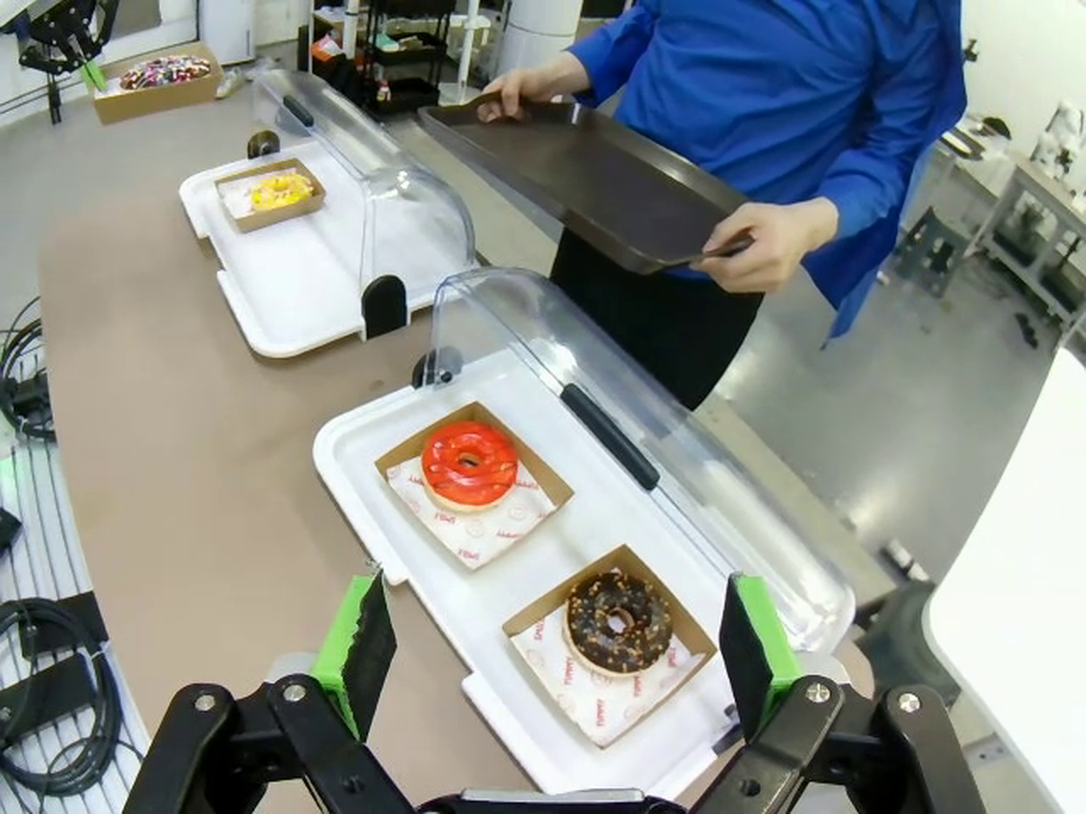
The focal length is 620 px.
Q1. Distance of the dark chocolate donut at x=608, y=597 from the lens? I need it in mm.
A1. 507 millimetres

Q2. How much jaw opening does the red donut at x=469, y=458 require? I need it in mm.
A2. 87 millimetres

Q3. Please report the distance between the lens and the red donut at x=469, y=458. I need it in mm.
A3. 570 millimetres

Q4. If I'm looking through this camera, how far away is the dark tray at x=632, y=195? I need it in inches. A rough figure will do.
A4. 25 inches

